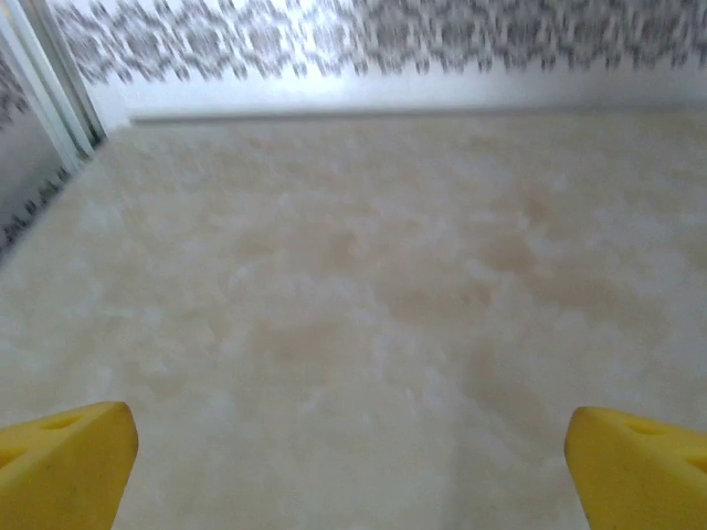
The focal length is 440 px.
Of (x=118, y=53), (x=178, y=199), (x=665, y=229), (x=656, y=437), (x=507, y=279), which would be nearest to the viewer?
(x=656, y=437)

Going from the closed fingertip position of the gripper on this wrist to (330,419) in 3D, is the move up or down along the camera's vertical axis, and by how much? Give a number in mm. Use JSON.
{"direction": "down", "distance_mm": 40}

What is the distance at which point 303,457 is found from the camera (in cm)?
20.2

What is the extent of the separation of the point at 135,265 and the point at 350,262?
0.15 metres

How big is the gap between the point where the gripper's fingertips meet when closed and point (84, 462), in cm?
5.1

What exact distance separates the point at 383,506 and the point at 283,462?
0.05 m

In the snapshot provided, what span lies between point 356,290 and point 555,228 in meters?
0.15

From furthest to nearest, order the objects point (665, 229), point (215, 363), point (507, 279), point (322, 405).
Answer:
point (665, 229)
point (507, 279)
point (215, 363)
point (322, 405)

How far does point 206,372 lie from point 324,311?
7.5cm

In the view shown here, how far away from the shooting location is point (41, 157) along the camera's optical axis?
16.98 inches

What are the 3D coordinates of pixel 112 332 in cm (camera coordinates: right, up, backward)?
(-14.1, -3.9, -26.0)

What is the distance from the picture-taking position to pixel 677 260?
0.28 m

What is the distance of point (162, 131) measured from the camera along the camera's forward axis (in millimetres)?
438

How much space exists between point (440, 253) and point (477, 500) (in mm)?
155

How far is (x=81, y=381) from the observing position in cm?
23.7

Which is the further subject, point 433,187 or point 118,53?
point 118,53

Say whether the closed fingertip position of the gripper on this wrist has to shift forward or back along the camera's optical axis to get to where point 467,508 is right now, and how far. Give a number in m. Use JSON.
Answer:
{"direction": "forward", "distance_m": 0.090}

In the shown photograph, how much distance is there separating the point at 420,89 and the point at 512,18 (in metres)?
0.10

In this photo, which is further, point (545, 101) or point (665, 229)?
point (545, 101)

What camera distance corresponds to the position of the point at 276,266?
293 mm

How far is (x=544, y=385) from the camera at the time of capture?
22.2 centimetres

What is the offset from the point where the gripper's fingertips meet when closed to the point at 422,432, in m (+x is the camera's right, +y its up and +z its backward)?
(0.036, -0.044, -0.114)

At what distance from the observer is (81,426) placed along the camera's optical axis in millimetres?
78

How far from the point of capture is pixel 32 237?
0.33m

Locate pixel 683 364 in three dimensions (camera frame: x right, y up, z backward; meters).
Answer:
(0.178, -0.051, -0.226)

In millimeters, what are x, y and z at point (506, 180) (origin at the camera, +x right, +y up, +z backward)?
(129, 71, -350)

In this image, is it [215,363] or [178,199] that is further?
[178,199]
